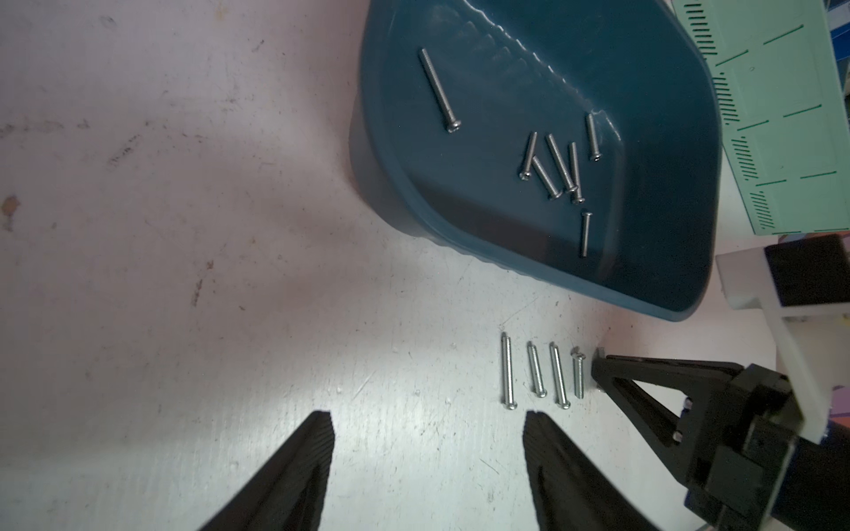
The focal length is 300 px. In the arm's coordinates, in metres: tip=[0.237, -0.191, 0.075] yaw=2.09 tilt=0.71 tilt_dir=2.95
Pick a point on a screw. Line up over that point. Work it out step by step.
Screw: pixel (453, 124)
Going straight down, the gripper lands at: (363, 373)
Offset right in the image ≈ 0.046 m
Offset up in the image ≈ 0.126 m
Image right, in the arm's axes = (cos(yaw), sin(yaw)) = (cos(2.09), sin(2.09)) = (-0.496, 0.868)
Image up, in the arm's axes = (-sin(yaw), cos(yaw)) = (-0.868, -0.496)
Move = offset right × image right + offset up × image up = 0.046 × (-0.496, 0.868) + 0.126 × (-0.868, -0.496) = (-0.132, -0.023) m
New position = tip + move = (0.237, -0.191) + (-0.132, -0.023) = (0.105, -0.214) m
Length of the move = √((-0.132)² + (-0.023)²) = 0.134 m
Lined up before moving (within 0.02 m)? 0.134 ≥ 0.02, so no
